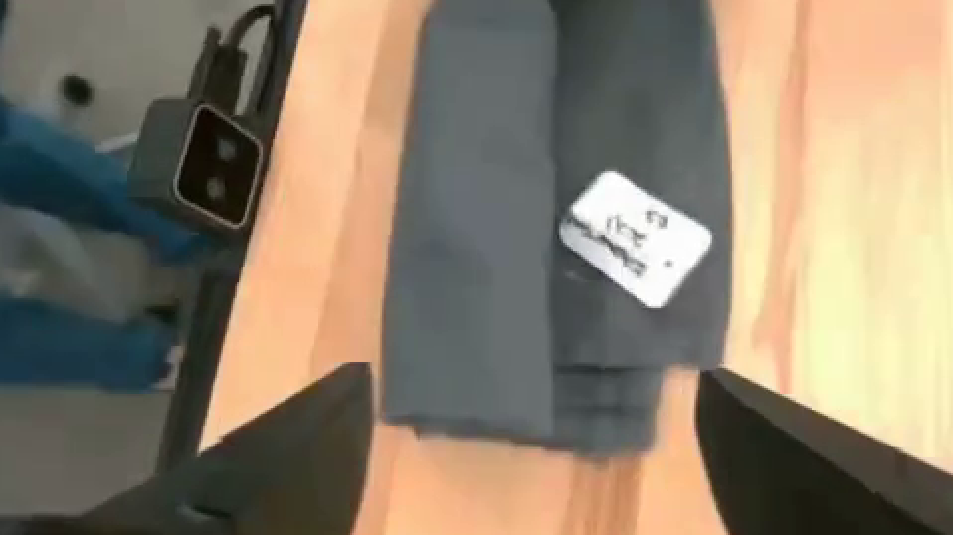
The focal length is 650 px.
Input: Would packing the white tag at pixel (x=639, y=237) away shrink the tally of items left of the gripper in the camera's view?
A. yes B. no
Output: B
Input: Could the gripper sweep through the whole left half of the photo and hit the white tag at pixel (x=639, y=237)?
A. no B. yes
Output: A
